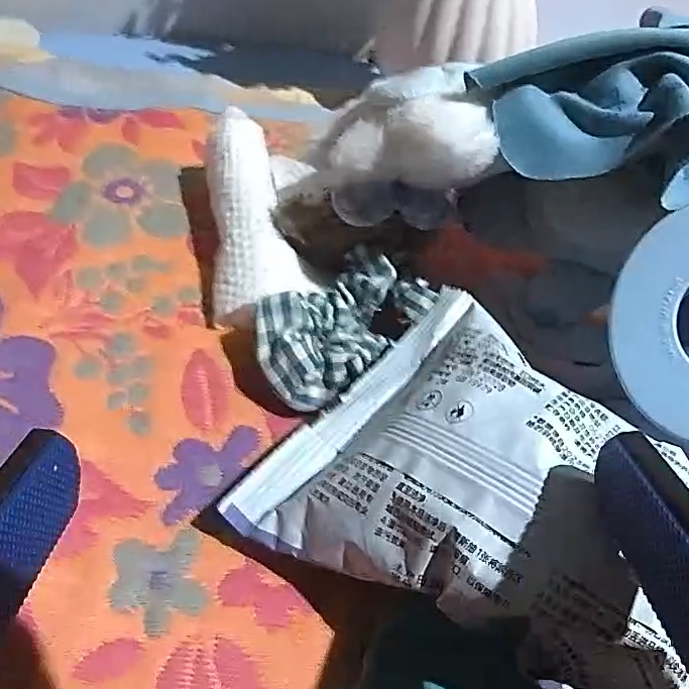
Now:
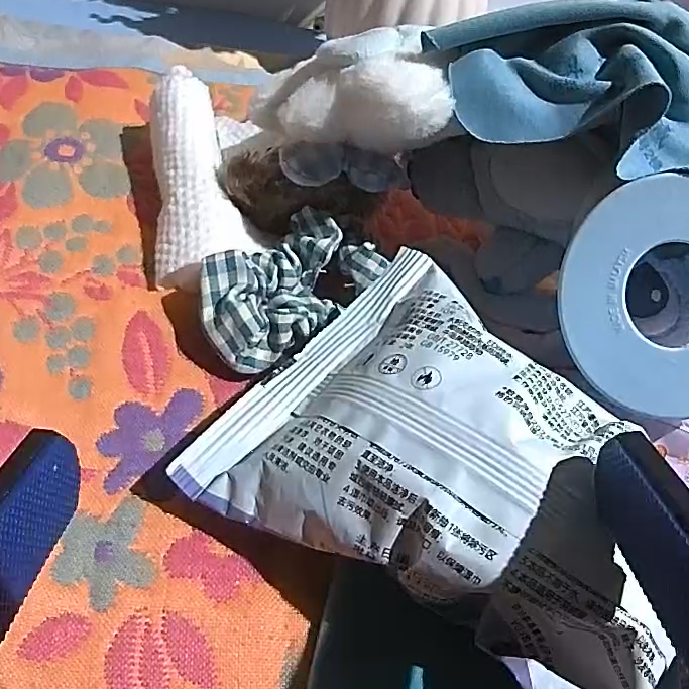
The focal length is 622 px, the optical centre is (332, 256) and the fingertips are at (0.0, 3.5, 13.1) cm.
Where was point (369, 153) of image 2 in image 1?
[421, 191]
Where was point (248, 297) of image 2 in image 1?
[303, 336]
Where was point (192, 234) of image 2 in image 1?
[248, 274]
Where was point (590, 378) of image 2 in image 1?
[641, 408]
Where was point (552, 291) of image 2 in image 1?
[603, 322]
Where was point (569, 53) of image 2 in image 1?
[611, 86]
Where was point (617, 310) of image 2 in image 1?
[669, 339]
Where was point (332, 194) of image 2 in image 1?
[385, 232]
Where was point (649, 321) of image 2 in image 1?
out of view
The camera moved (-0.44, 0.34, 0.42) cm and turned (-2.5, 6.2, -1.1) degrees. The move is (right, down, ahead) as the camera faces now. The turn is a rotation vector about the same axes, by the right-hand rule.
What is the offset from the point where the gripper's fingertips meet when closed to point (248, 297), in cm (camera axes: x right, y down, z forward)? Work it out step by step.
In image 1: (303, 336)
Lens distortion: small
With the camera's turn undone = (303, 336) rotated by (2.5, -6.2, 1.1) degrees = (234, 308)
Disparity in x = 234 - 248 = -14 px
Pixels from centre = 234 - 332 = -98 px
Depth = (focal length · move right - pixels from centre · move ahead) / disparity = (622 · (-0.44) - (-98) · 0.42) / (-14) = (-273.68 - (-41.16)) / (-14) = -232.52 / (-14) = 16.6 cm
Right of the camera = (x - centre x) · depth / focal length = (248 - 332) · 16.6 / 622 = -2.2 cm
Down from the camera = (y - centre y) · depth / focal length = (297 - 256) · 16.6 / 622 = 1.1 cm
From the fingertips = (right, down, depth) - fingertips = (-2.2, 1.1, 16.6) - (0.0, 3.5, 13.1) = (-2.2, -2.4, 3.5) cm
If I closed now, would that point be between the fingertips? no
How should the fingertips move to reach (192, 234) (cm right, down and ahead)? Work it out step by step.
In image 1: (248, 274)
Lens distortion: too large to triangulate
Depth by eye ≈ 19.3 cm
Right of the camera = (x - centre x) · depth / focal length = (192 - 332) · 19.3 / 622 = -4.3 cm
Down from the camera = (y - centre y) · depth / focal length = (234 - 256) · 19.3 / 622 = -0.7 cm
From the fingertips = (right, down, depth) - fingertips = (-4.3, -0.7, 19.3) - (0.0, 3.5, 13.1) = (-4.3, -4.2, 6.2) cm
If I closed now, would that point be between the fingertips? no
